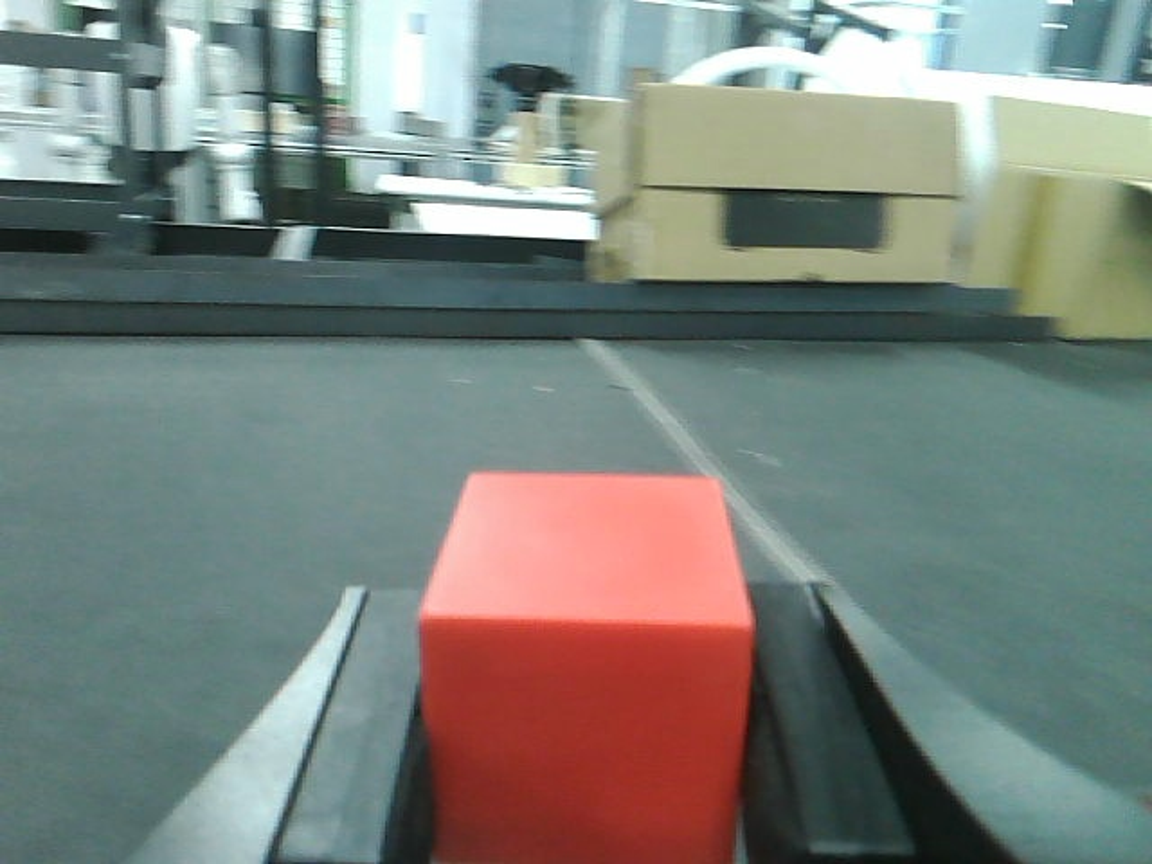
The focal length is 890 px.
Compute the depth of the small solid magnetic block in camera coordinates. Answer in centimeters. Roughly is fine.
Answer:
The depth is 9 centimetres.
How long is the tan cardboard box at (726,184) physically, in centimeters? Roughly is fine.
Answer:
Around 48 centimetres long.
